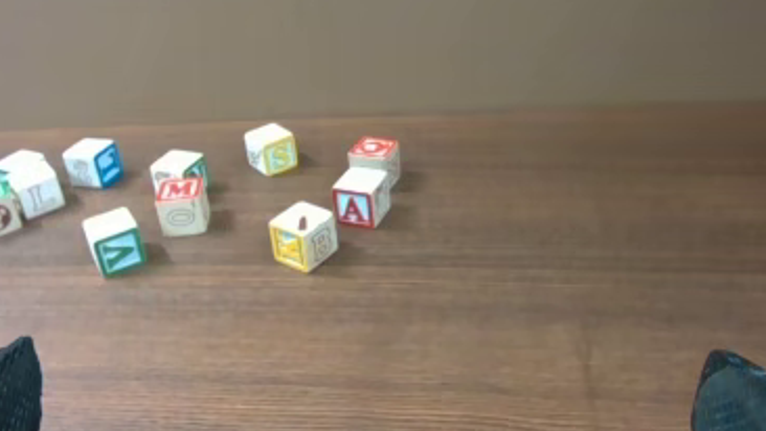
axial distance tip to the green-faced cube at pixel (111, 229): 29.6 centimeters.
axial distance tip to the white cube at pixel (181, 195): 33.4 centimeters.
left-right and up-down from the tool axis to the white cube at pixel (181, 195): 13.1 centimeters left / 16.0 centimeters down.
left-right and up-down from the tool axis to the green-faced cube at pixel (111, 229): 16.6 centimeters left / 16.4 centimeters down.
